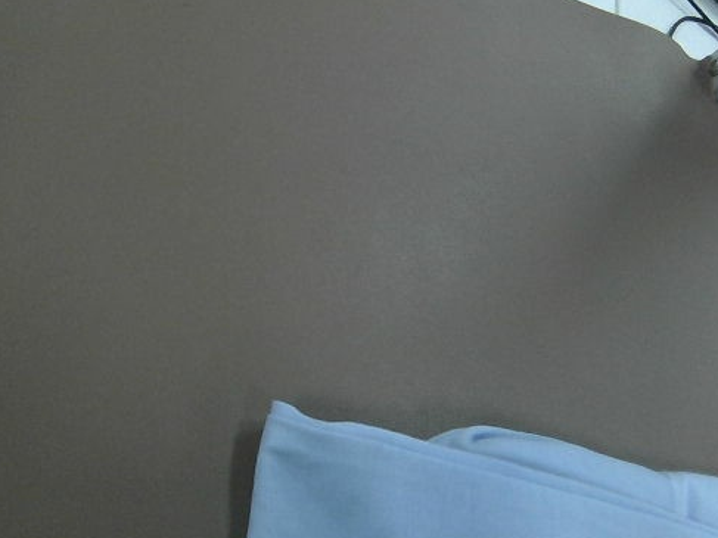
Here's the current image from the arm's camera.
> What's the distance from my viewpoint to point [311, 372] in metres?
Estimated at 0.206 m.
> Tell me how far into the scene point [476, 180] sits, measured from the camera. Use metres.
Point [476, 180] sits about 0.271 m away.
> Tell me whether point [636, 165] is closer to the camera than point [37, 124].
No.
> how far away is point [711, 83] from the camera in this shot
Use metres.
The depth is 0.355 m.
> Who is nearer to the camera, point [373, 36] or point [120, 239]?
The nearer one is point [120, 239].
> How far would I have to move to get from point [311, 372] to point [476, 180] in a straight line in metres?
Just about 0.110 m.
